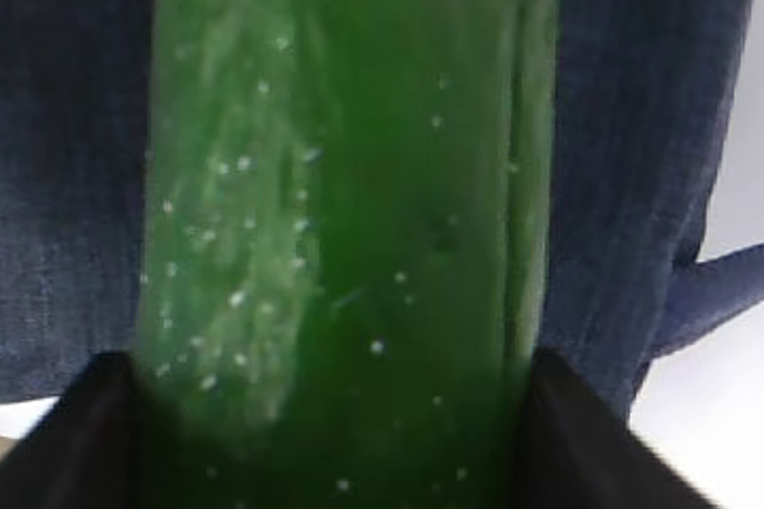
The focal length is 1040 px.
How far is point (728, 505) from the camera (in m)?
0.343
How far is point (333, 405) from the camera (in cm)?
9.7
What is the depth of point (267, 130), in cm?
9.8
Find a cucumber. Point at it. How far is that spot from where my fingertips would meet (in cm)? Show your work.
Where the fingertips would meet: at (320, 423), depth ≈ 12.1 cm
Cucumber: at (352, 105), depth ≈ 9.8 cm
Ahead = object depth - fingertip depth = 9.8 - 12.1 = -2.3 cm
Right of the fingertips ≈ 0.3 cm
Down from the fingertips ≈ -3.5 cm
Straight-line distance = √(ahead² + right² + down²) = √((-2.3)² + 0.3² + (-3.5)²) = 4.2 cm
